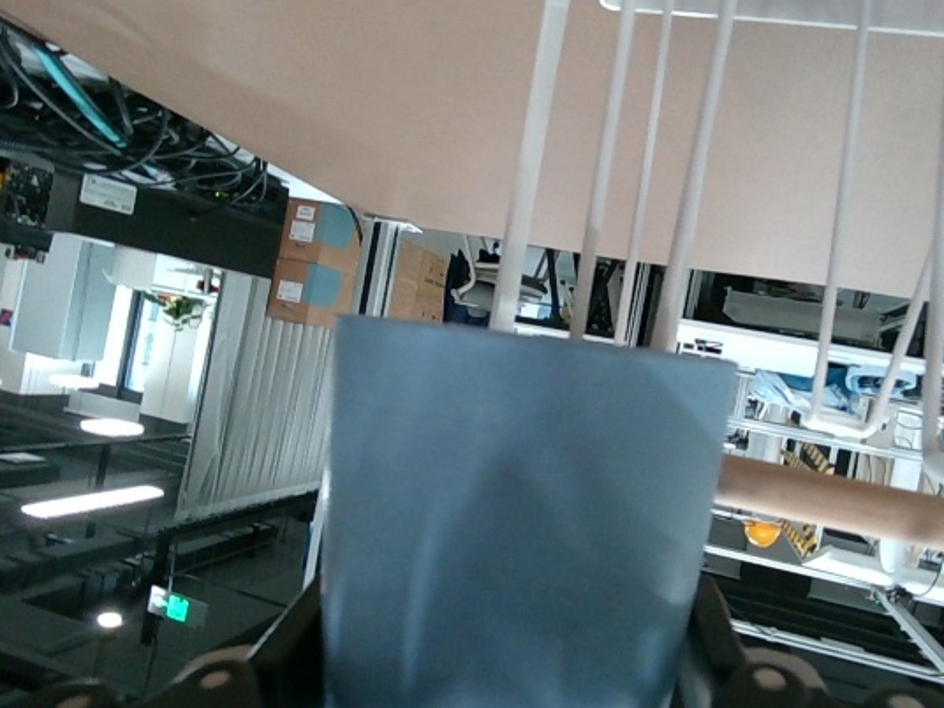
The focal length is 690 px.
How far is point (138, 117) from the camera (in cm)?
56.6
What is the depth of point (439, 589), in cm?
11.6
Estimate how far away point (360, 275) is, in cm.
93.5
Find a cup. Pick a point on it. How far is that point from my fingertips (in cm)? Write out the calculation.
Where the fingertips would meet: pixel (512, 624), depth ≈ 16.4 cm
Cup: pixel (516, 538), depth ≈ 11.5 cm
Ahead = object depth - fingertip depth = 11.5 - 16.4 = -4.9 cm
Right of the fingertips ≈ 0.4 cm
Down from the fingertips ≈ -3.4 cm
Straight-line distance = sqrt(ahead^2 + right^2 + down^2) = sqrt((-4.9)^2 + 0.4^2 + (-3.4)^2) = 6.0 cm
